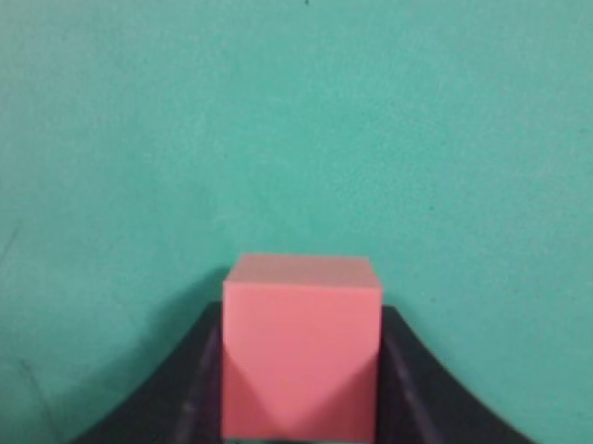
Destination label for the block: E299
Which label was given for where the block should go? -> The block should go to the place labelled E299.
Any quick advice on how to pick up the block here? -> Grip opposite sides evenly and lift straight up.
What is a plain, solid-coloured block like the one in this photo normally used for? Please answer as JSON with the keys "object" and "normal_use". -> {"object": "block", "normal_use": "stacking, building or sorting, as a toy or for practice"}
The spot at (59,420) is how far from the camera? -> 13.5 cm.
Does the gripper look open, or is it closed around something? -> The gripper looks closed on the pinkish-red block, with a dark finger against each side.
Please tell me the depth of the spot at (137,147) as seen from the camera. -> 13.6 cm.
